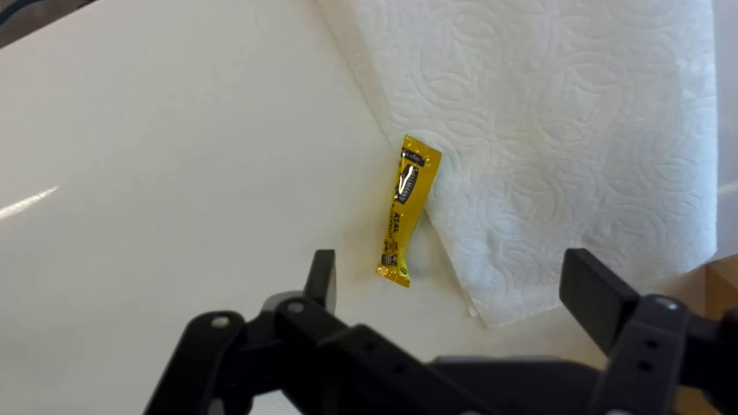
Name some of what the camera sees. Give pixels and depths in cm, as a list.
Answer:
- yellow package (409, 210): 27.0 cm

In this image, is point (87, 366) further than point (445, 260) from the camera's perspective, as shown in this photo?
Yes

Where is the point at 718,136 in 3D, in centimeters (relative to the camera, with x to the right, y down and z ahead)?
(21.4, -4.6, 26.2)

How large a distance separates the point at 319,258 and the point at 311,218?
0.489 ft

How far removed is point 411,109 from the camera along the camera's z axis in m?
0.253

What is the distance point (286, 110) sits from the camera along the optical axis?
256 millimetres

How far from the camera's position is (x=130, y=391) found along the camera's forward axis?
375 millimetres

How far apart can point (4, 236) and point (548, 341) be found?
0.413 meters

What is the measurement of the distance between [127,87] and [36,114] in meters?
0.061

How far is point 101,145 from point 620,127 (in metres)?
0.317

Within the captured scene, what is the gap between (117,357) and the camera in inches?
13.96

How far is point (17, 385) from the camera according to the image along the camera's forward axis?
373 mm

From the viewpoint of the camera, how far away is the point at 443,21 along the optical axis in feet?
0.745

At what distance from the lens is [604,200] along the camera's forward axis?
0.905 ft

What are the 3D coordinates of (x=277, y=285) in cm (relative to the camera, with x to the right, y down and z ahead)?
(-7.2, 5.7, 31.9)

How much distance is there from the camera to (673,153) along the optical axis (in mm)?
256

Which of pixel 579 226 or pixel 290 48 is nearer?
pixel 290 48

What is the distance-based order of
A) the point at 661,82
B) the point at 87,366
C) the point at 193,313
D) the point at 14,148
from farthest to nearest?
the point at 87,366 → the point at 193,313 → the point at 14,148 → the point at 661,82
